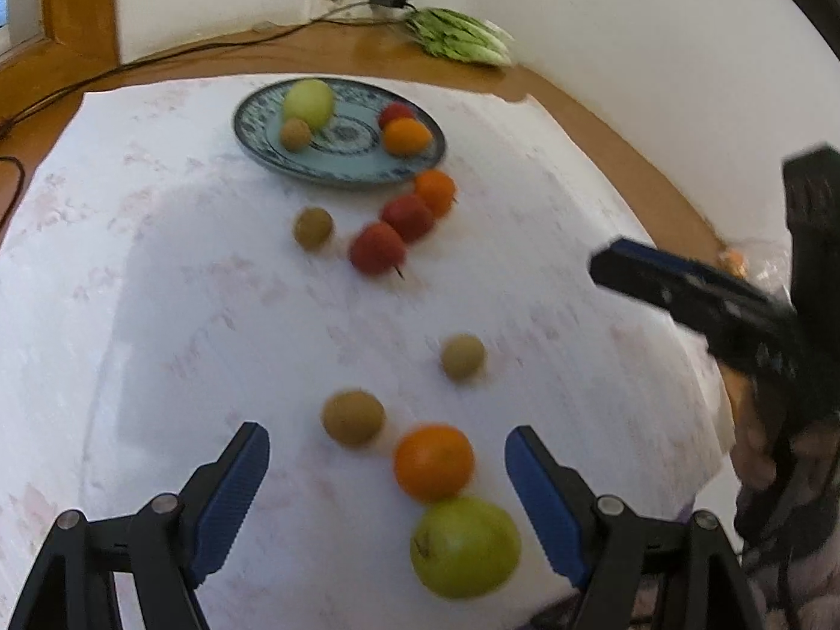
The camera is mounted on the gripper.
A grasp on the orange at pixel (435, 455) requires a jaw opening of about 3.3 cm.
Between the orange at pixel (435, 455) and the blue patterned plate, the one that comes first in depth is the orange.
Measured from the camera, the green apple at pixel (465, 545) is 11.4 cm away.
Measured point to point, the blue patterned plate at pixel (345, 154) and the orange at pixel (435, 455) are 22.8 cm apart.
